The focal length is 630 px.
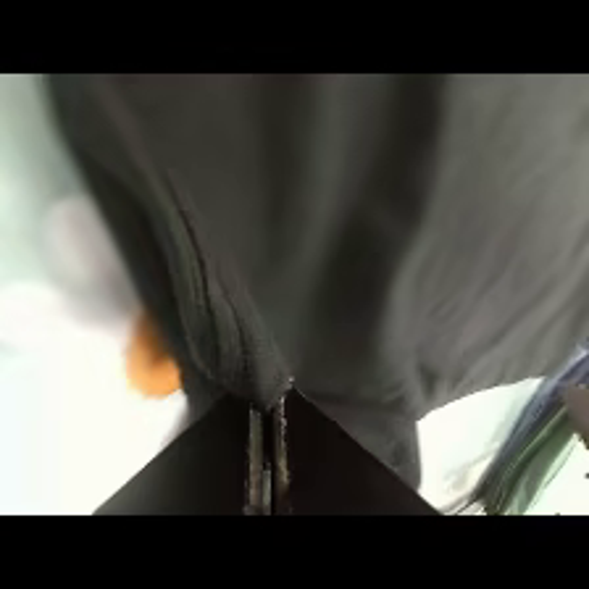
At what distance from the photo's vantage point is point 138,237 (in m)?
0.144

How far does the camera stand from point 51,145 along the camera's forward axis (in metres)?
0.121

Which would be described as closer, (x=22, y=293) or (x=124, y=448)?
(x=22, y=293)

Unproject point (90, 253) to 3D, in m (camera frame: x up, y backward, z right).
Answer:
(0.011, -0.140, -0.041)

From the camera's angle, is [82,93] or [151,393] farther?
[151,393]

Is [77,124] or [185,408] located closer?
[77,124]

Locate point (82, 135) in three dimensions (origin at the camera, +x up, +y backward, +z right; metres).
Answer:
(0.033, -0.123, -0.037)

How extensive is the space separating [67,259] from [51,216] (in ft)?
0.037

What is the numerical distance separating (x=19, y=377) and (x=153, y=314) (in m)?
0.036

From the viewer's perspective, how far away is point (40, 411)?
0.505 feet

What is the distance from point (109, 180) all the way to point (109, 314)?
3.6 centimetres

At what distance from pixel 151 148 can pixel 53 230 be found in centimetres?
2.6

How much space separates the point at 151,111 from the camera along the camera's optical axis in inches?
5.10

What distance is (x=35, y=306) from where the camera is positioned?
5.37 inches

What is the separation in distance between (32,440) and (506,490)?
60.3cm

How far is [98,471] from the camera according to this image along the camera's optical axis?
0.180m

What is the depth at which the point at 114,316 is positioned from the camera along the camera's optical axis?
15.4 cm

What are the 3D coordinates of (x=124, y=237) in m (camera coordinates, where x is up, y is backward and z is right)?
(0.015, -0.143, -0.034)

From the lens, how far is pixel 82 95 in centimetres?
11.8

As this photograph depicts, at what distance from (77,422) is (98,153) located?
0.243 ft

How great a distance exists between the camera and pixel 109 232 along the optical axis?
0.141 metres
